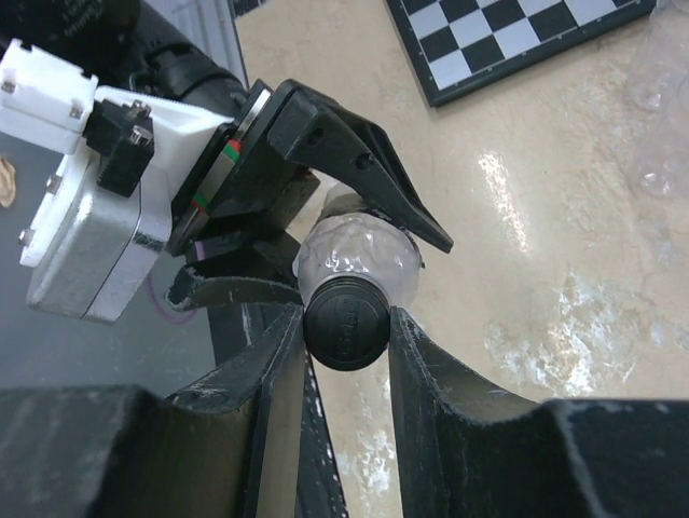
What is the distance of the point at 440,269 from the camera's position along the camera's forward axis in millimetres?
421

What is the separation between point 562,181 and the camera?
401 mm

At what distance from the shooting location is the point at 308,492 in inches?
3.15

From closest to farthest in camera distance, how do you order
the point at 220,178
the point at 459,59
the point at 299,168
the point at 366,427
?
the point at 220,178 < the point at 299,168 < the point at 366,427 < the point at 459,59

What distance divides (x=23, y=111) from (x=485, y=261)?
377 millimetres

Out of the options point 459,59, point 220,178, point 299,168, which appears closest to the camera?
point 220,178

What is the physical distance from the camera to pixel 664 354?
13.47 inches

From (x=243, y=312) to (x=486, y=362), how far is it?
264 millimetres

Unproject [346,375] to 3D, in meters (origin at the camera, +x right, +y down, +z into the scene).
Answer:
(0.002, 0.118, 0.429)

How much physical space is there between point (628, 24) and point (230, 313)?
510 mm

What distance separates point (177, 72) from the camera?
0.18 m

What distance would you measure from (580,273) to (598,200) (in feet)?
0.23

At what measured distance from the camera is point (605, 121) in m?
0.40

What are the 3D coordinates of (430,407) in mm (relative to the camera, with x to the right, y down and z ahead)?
(14, 23, 66)

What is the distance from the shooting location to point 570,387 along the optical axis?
359 millimetres

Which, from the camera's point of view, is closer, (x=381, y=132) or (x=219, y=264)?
(x=219, y=264)

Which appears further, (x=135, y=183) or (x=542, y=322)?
(x=542, y=322)

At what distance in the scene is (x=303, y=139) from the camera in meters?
0.15

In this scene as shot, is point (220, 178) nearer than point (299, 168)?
Yes

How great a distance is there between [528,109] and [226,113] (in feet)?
1.17

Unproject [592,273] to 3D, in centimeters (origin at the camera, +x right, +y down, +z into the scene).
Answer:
(22.3, 1.3, 37.4)

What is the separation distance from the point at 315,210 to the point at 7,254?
0.50 meters

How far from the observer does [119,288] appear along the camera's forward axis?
122 mm
